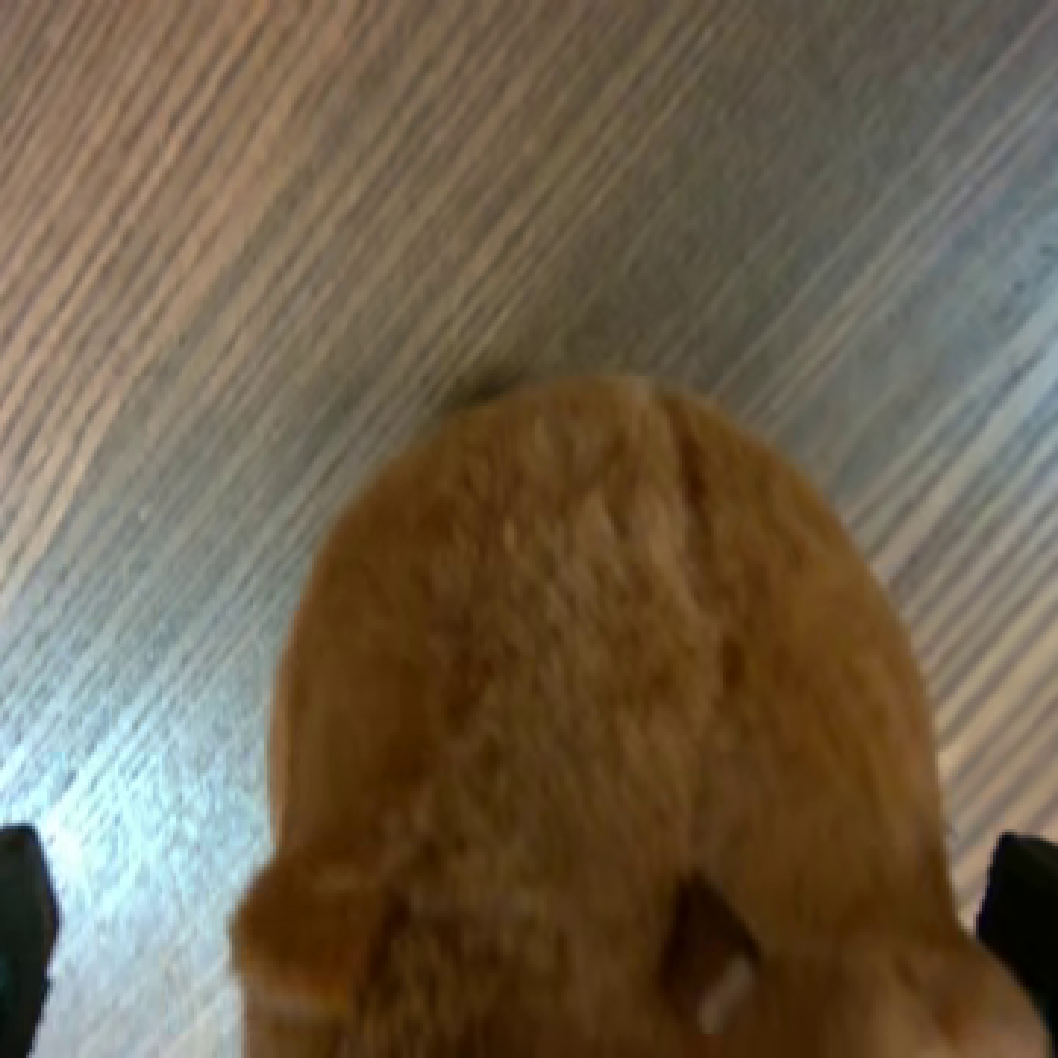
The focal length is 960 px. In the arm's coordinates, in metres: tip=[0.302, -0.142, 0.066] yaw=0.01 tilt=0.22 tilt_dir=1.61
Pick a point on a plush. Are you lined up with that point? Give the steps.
Plush: at (606, 733)
Where the gripper would land: (524, 875)
Error right in the image: about 0.007 m
Error up in the image: about 0.020 m
Image right, in the arm's axes = (cos(yaw), sin(yaw)) = (cos(0.01), sin(0.01)) = (1.000, 0.010)
Image up, in the arm's axes = (-sin(yaw), cos(yaw)) = (-0.010, 1.000)
Move = error right * image right + error up * image up = 0.007 * (1.000, 0.010) + 0.020 * (-0.010, 1.000) = (0.007, 0.020) m
Target = tip + move = (0.302, -0.142) + (0.007, 0.020) = (0.309, -0.122) m
Distance to move = sqrt(0.007^2 + 0.020^2) = 0.021 m
Lined up (within 0.02 m)? 0.021 >= 0.02, so no
